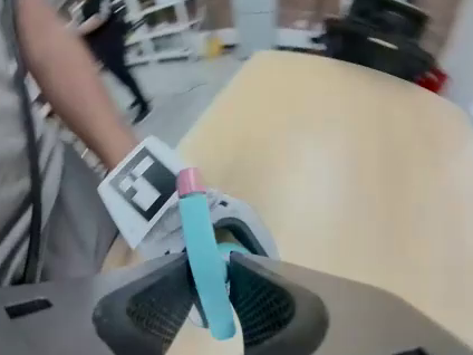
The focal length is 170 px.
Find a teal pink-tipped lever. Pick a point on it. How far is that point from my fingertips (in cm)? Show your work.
Where the fingertips would meet: at (203, 250), depth ~ 10.7 cm
Teal pink-tipped lever: at (209, 271), depth ~ 8.2 cm
Forward = object depth - fingertip depth = 8.2 - 10.7 = -2.5 cm
Right of the fingertips ~ 0.5 cm
Down from the fingertips ~ 0.0 cm
Straight-line distance = sqrt(forward**2 + right**2 + down**2) = sqrt((-2.5)**2 + 0.5**2 + 0.0**2) = 2.5 cm
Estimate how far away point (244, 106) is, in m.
0.445
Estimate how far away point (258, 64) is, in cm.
56.2
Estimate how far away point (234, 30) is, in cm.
243.8
